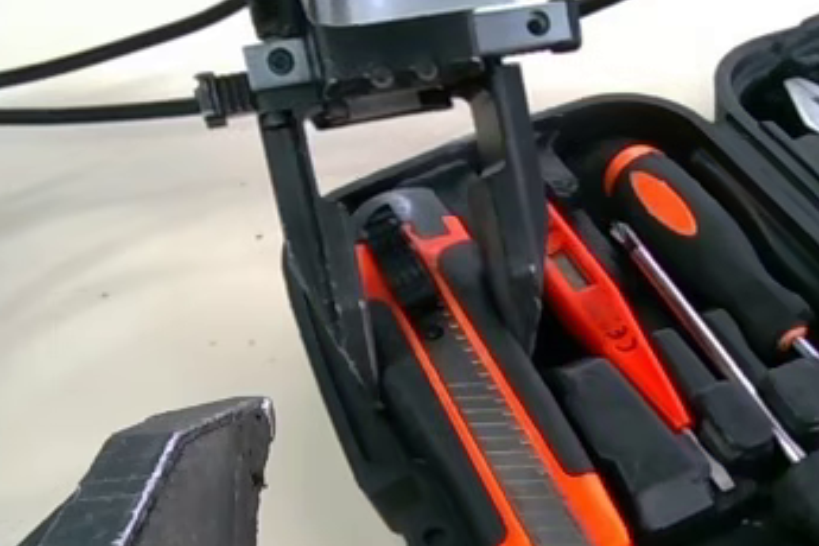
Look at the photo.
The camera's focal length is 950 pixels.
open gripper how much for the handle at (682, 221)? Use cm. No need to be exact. Around 2 cm across.
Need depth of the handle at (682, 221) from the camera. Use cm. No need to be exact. Roughly 27 cm from the viewpoint.
